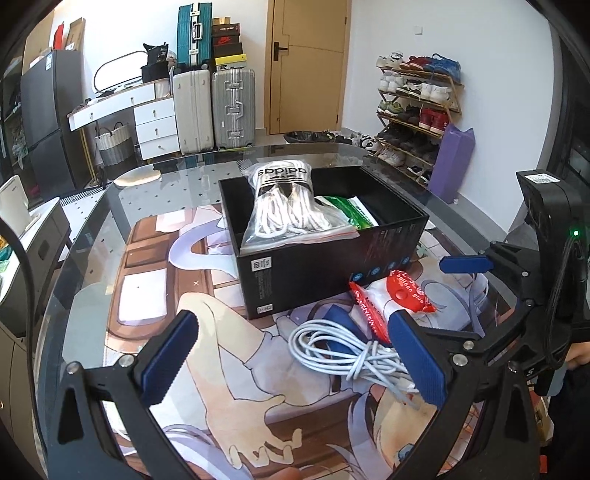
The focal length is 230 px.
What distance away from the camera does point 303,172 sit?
193mm

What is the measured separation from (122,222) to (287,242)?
30.1 cm

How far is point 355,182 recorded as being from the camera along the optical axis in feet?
0.901

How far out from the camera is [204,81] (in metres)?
1.280

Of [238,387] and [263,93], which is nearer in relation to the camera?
[238,387]

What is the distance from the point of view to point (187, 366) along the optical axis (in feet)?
0.467

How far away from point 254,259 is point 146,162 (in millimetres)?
2027

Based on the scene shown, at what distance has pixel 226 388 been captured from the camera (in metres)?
0.134

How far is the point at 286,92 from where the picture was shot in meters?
1.969

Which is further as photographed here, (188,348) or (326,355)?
(326,355)

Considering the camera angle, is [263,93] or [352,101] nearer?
[263,93]

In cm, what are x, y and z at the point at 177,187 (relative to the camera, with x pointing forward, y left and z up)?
(37.0, 21.6, 10.8)

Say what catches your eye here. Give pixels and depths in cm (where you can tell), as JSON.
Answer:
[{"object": "shoe rack", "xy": [416, 110], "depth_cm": 127.9}, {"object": "black box", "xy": [306, 273], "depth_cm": 16.4}, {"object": "glass table", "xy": [176, 177]}, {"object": "coiled white cable", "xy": [343, 350]}]

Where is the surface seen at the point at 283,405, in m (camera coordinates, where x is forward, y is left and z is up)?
(0.128, 0.008, -0.110)

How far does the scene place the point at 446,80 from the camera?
89.2 cm

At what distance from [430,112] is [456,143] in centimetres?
29.8

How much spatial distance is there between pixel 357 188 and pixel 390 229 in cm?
11.9

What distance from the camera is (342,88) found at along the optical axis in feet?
6.904
